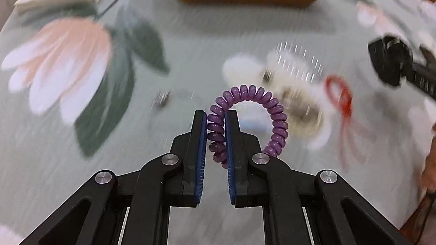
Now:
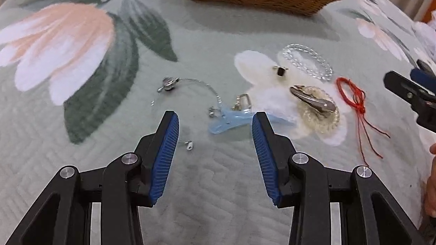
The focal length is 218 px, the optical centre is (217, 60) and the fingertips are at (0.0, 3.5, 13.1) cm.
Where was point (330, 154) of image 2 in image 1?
[308, 159]
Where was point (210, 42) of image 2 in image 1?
[201, 49]
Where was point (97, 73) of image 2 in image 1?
[100, 89]
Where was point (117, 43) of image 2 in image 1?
[114, 58]
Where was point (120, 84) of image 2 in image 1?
[120, 99]
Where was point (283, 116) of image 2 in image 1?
[265, 122]
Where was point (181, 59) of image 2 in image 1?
[173, 70]
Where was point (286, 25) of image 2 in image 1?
[279, 21]
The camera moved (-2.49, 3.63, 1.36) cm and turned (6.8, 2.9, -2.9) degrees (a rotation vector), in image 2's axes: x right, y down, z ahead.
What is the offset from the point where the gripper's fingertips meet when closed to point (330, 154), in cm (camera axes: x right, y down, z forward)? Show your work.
Same point in image 1: (308, 159)
Lens distortion: large, but it has little effect on this depth
Corrected for the turn = (308, 159) rotated by (-6.8, -2.9, 2.9) degrees = (295, 194)
Disparity in y = 194 − 154 = 40 px
Pixels from centre = 194 − 60 = 134 px
Depth = (focal length × move down − pixels from centre × move ahead) ÷ disparity = (218 × 3.63 − 134 × 1.36) ÷ 40 = (791.34 − 182.24) ÷ 40 = 609.1 ÷ 40 = 15.2 cm
Right of the camera ≈ 9.4 cm
Down from the camera ≈ 7.8 cm
From the fingertips = (right, down, depth) − fingertips = (9.4, 7.8, 15.2) − (0.0, 3.5, 13.1) = (9.4, 4.3, 2.1) cm
Between the fingers? no
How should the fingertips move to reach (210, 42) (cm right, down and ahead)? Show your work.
Same point in image 1: (201, 49)
Lens distortion: small
Corrected for the turn = (201, 49) rotated by (-6.8, -2.9, 2.9) degrees = (190, 74)
Disparity in y = 74 − 42 = 32 px
Pixels from centre = 74 − 60 = 14 px
Depth = (focal length × move down − pixels from centre × move ahead) ÷ disparity = (218 × 3.63 − 14 × 1.36) ÷ 32 = (791.34 − 19.04) ÷ 32 = 772.3 ÷ 32 = 24.1 cm
Right of the camera = (x − centre x) × depth ÷ focal length = (210 − 217) × 24.1 ÷ 218 = -0.8 cm
Down from the camera = (y − centre y) × depth ÷ focal length = (42 − 60) × 24.1 ÷ 218 = -2.0 cm
From the fingertips = (right, down, depth) − fingertips = (-0.8, -2.0, 24.1) − (0.0, 3.5, 13.1) = (-0.8, -5.5, 11.0) cm
Between the fingers? no
